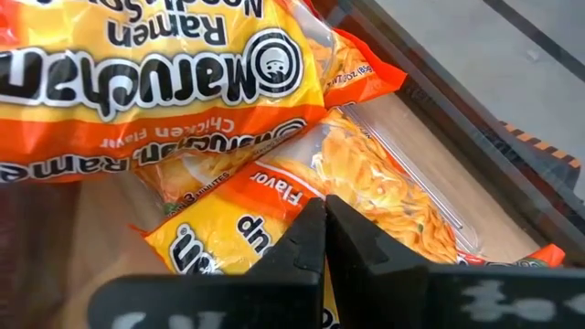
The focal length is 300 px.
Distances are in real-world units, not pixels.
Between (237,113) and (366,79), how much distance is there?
0.229 ft

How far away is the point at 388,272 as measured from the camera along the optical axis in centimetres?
5.2

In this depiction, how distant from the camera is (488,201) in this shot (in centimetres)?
16.0

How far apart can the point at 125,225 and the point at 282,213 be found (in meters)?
0.090

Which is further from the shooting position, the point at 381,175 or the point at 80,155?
the point at 381,175

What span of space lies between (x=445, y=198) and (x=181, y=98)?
5.50 inches

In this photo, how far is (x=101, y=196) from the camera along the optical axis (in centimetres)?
15.6

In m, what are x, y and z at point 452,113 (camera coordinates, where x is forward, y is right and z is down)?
(0.171, 0.092, -0.028)

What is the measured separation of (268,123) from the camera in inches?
4.53

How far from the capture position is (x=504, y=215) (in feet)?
0.517

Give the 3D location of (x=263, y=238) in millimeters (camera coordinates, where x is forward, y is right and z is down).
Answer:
(115, -12, 29)

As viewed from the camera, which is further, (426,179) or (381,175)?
(426,179)

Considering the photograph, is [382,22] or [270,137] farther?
[382,22]

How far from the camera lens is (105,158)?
0.313ft

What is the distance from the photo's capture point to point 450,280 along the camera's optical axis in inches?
1.38

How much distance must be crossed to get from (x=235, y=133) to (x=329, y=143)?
0.137 ft

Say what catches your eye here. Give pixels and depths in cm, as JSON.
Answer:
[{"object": "orange noodle packets", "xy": [155, 73], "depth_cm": 9.2}]

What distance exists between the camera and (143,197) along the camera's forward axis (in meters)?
0.156
